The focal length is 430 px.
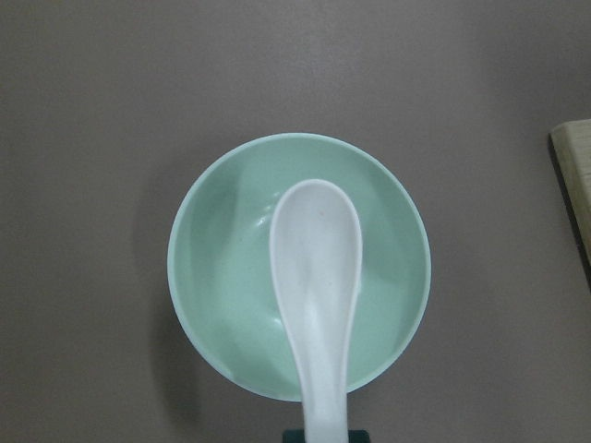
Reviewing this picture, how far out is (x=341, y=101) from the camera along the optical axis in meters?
0.30

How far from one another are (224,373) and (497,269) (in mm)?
196

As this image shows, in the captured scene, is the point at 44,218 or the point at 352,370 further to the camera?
the point at 44,218

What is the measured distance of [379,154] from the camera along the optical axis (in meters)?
0.29

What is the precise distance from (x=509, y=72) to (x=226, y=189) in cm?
23.8

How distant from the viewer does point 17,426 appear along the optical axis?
0.23 m

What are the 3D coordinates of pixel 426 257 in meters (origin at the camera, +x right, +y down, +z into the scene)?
(0.068, 0.017, 0.225)

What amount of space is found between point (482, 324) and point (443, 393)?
0.05m

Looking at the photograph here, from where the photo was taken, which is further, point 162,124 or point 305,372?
point 162,124

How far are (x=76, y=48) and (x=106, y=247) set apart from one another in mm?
131

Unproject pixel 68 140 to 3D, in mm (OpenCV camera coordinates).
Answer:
(-138, -51, 261)

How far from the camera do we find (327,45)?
11.90 inches

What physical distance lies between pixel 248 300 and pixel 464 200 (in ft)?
0.53

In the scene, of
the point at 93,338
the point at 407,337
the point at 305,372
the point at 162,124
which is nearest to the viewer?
the point at 305,372

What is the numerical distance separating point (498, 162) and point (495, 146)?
0.01 metres

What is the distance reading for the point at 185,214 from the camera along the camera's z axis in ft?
0.69

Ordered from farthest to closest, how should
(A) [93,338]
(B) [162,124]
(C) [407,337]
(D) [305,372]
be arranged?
(B) [162,124] > (A) [93,338] > (C) [407,337] > (D) [305,372]

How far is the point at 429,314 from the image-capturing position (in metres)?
0.28

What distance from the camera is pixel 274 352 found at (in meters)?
0.24

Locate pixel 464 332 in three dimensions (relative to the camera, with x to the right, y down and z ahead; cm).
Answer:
(10.8, 7.0, 27.6)

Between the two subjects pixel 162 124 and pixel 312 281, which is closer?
pixel 312 281

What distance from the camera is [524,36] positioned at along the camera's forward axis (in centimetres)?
33.2

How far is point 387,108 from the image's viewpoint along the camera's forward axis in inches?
11.82
